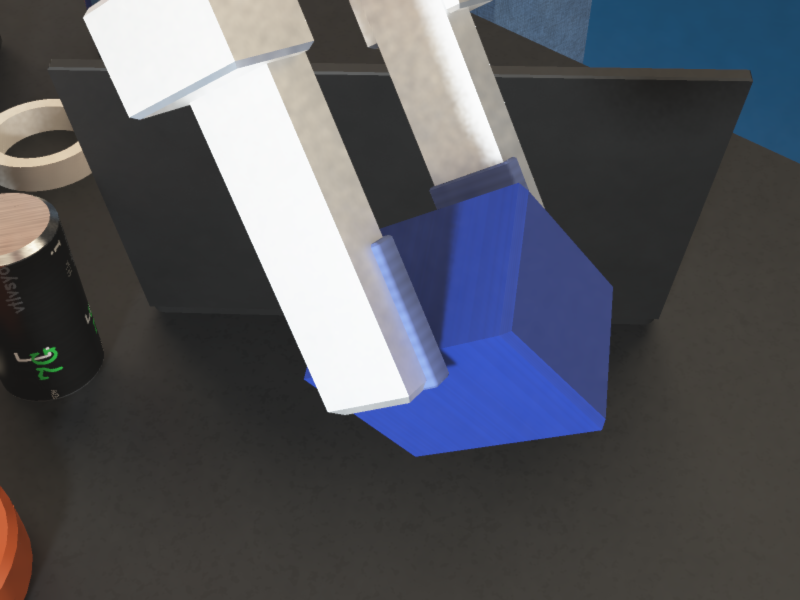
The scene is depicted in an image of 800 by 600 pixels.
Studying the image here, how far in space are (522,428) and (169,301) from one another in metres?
0.483

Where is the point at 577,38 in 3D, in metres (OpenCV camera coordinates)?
(0.397, -0.585, 2.076)

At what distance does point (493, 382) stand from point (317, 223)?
47 millimetres

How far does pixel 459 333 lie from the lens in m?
0.167

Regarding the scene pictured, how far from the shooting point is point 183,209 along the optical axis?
0.553 m

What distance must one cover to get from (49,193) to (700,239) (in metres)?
0.513

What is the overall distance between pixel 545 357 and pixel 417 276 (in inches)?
1.21

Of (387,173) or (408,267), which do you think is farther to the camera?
(387,173)

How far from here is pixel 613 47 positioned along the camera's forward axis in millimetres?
2455

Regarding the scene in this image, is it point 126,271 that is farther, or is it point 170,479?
point 126,271

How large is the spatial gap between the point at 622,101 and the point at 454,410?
0.320 metres

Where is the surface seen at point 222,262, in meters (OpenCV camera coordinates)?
(-0.114, -0.024, 0.596)

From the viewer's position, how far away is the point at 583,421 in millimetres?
183

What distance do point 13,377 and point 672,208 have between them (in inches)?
16.13

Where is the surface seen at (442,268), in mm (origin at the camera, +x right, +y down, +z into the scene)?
(8, -6, 180)

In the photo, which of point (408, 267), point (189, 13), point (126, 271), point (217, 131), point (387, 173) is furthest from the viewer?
point (126, 271)

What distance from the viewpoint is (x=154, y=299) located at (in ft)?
2.084

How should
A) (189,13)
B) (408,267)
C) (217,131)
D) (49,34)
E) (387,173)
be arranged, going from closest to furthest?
(189,13)
(217,131)
(408,267)
(387,173)
(49,34)

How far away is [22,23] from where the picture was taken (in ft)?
3.125

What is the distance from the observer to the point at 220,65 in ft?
0.458

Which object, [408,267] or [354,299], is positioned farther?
[408,267]

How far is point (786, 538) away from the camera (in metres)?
0.518

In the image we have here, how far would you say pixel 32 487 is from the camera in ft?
1.791
